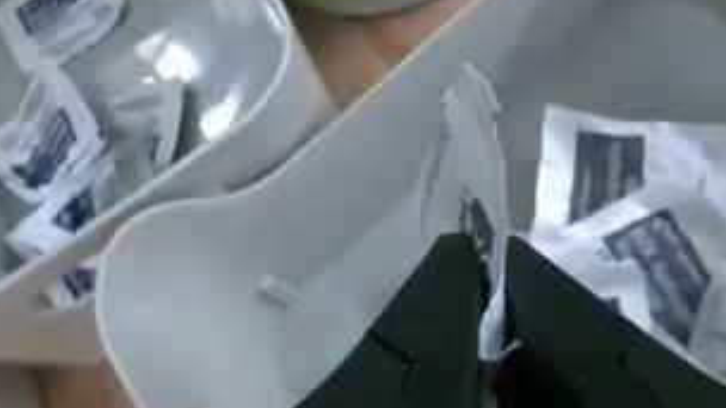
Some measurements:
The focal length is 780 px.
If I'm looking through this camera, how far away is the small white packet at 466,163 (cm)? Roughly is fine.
11
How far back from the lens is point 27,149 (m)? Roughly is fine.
0.30
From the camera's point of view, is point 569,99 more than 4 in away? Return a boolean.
true
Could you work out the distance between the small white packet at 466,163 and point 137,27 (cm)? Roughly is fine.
24
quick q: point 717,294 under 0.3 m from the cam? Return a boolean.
true
